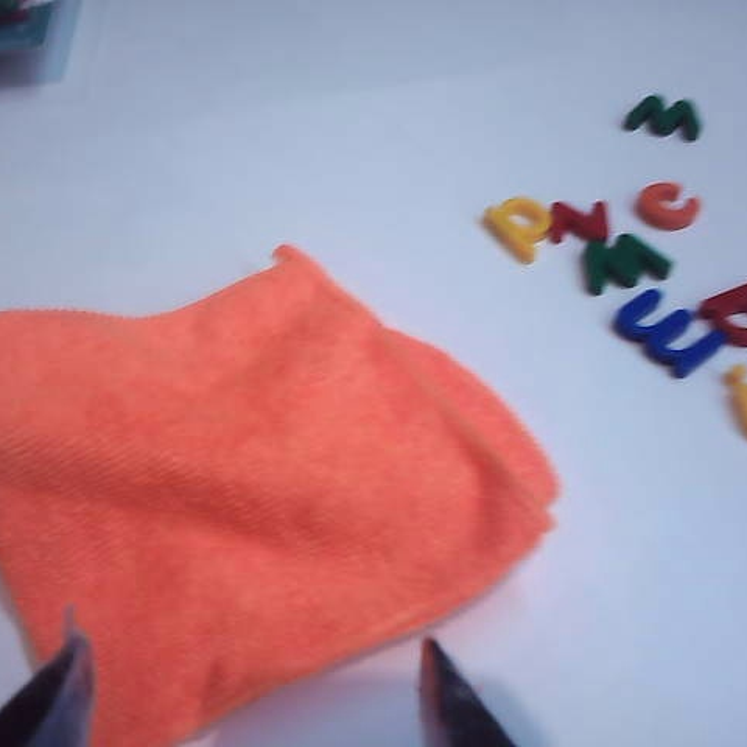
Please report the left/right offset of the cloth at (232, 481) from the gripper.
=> 0.7 inches left
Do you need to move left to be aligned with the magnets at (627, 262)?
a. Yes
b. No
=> b. No
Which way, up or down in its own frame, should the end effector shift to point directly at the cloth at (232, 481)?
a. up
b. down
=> b. down
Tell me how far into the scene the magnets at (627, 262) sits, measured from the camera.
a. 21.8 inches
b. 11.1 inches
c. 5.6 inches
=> b. 11.1 inches
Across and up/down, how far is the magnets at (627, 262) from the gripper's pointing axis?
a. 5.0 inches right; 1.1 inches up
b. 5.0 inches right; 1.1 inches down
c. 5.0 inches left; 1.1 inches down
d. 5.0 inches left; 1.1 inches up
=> b. 5.0 inches right; 1.1 inches down
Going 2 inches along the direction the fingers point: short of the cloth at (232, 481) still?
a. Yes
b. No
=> a. Yes
